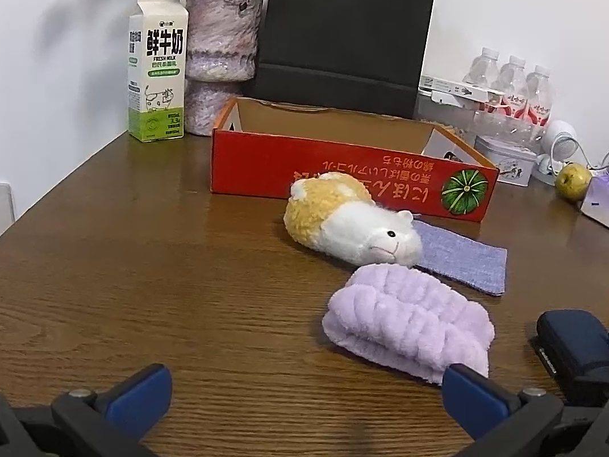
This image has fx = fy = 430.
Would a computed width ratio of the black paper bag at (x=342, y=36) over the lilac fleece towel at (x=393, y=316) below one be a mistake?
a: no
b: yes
b: yes

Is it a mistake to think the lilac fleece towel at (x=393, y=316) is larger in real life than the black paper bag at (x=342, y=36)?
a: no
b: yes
b: yes

